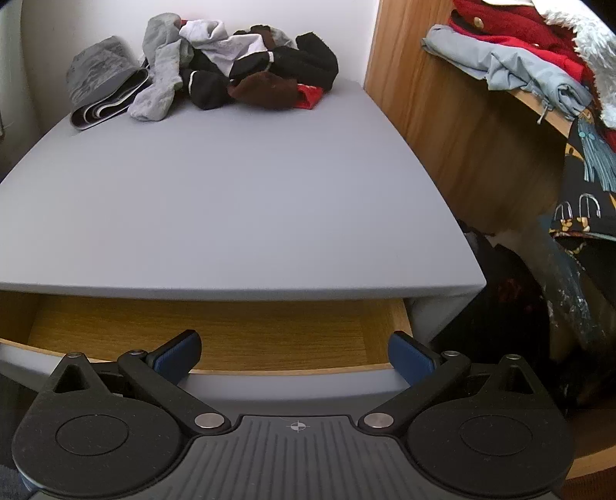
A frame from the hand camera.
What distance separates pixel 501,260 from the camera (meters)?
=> ~0.438 m.
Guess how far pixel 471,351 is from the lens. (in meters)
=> ~0.408 m.
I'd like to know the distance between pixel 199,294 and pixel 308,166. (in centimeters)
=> ~11.8 cm.
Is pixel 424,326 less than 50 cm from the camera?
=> Yes.
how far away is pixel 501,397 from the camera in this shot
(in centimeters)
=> ~5.5 cm.
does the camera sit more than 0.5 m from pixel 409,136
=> No.
